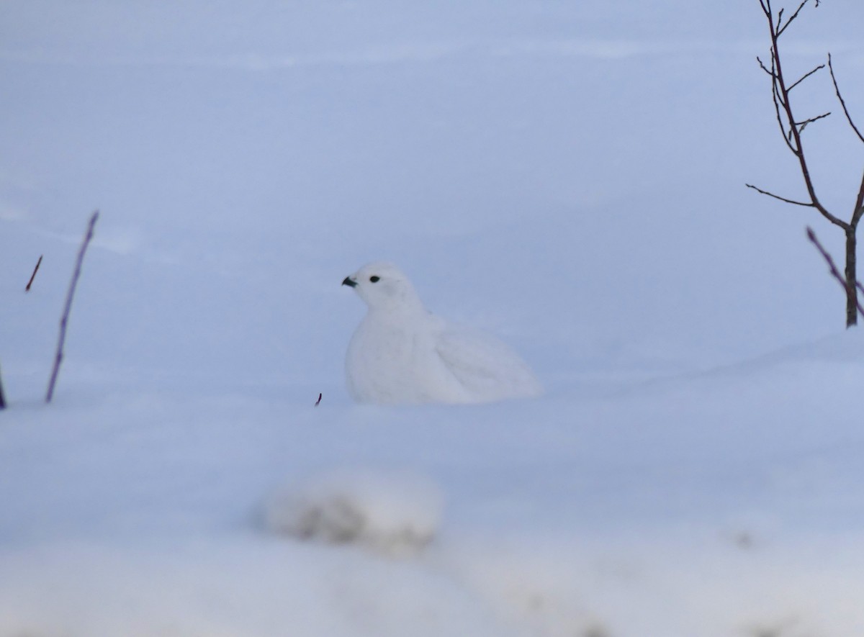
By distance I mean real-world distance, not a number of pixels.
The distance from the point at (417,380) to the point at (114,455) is 1.0 m.
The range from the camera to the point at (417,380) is 3.0 m.
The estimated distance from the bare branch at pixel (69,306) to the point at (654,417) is 0.8 m.
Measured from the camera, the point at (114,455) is 2.0 m away.
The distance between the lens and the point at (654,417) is 2.1 m.
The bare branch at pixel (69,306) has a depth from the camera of 2.3 m.
